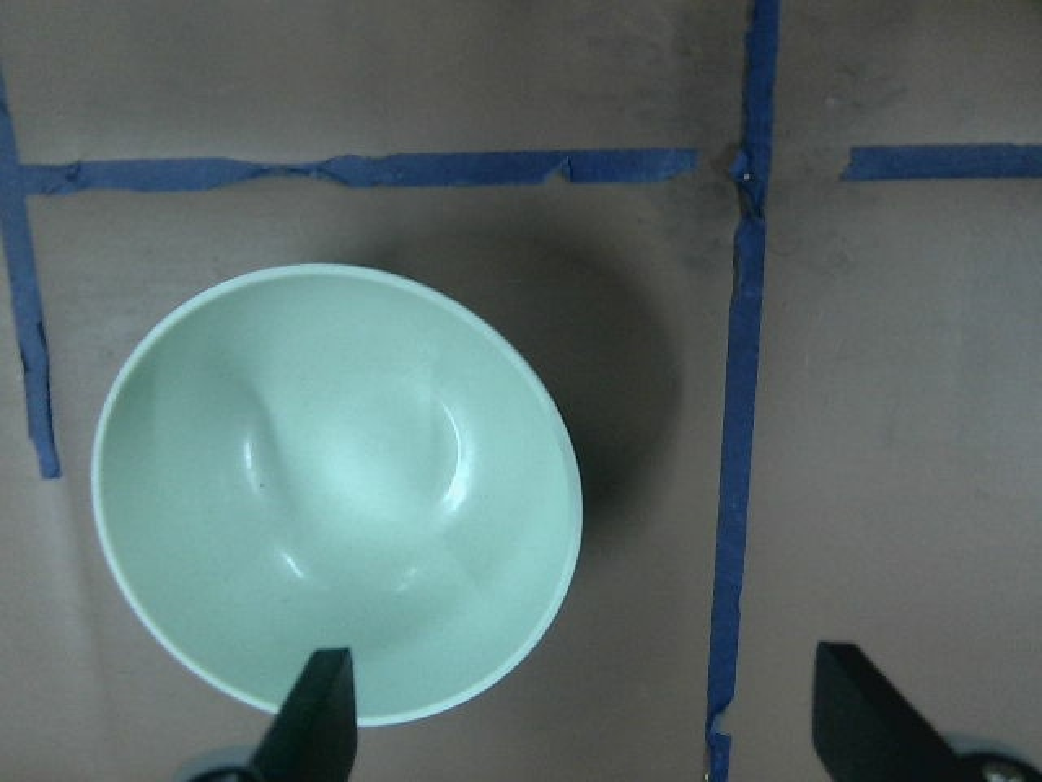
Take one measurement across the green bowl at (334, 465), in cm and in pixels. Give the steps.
Actual size ~ 13.6 cm
Edges: (94, 458), (581, 526)
Apparent size = sqrt((581 - 94)**2 + (526 - 458)**2) = 492 px
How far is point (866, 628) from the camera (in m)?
0.268
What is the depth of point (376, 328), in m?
0.237
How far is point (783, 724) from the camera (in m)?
0.279
